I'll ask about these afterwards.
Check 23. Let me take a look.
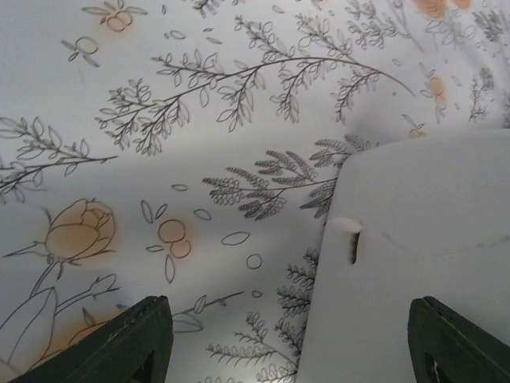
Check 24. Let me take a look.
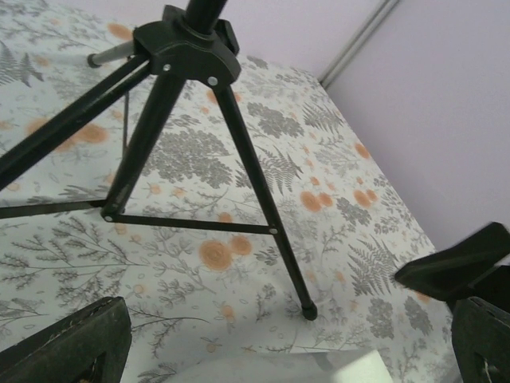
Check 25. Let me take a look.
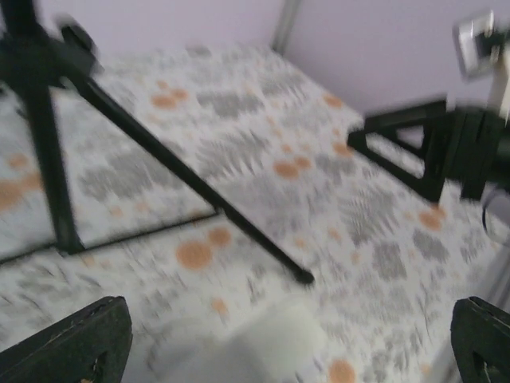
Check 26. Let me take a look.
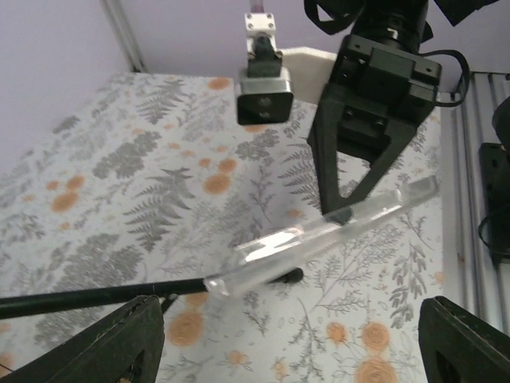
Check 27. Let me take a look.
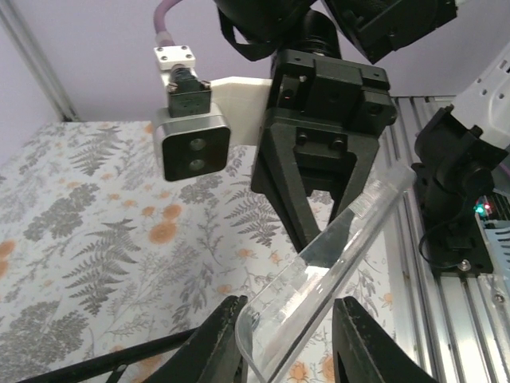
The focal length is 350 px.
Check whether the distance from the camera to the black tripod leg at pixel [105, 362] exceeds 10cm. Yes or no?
yes
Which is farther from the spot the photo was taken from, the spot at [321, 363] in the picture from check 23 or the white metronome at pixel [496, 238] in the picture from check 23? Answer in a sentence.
Comparing the spot at [321, 363] in the picture from check 23 with the white metronome at pixel [496, 238] in the picture from check 23, the object at greater depth is the spot at [321, 363] in the picture from check 23.
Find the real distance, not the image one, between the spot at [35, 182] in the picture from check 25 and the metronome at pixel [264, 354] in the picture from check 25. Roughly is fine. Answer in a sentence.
The actual distance between the spot at [35, 182] in the picture from check 25 and the metronome at pixel [264, 354] in the picture from check 25 is close to 33cm.
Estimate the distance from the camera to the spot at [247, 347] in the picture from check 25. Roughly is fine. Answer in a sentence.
By my estimate, the spot at [247, 347] in the picture from check 25 is 34cm from the camera.
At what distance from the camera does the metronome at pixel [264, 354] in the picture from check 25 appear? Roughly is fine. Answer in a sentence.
Measured from the camera, the metronome at pixel [264, 354] in the picture from check 25 is 34cm away.
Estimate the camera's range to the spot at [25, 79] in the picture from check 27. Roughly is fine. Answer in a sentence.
Along the camera's viewing axis, the spot at [25, 79] in the picture from check 27 is 75cm out.
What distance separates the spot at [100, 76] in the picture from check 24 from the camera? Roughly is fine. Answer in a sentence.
From where the picture was taken, the spot at [100, 76] in the picture from check 24 is about 49cm away.
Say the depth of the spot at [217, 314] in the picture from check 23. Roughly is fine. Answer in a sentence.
The distance between the lens and the spot at [217, 314] in the picture from check 23 is 12cm.
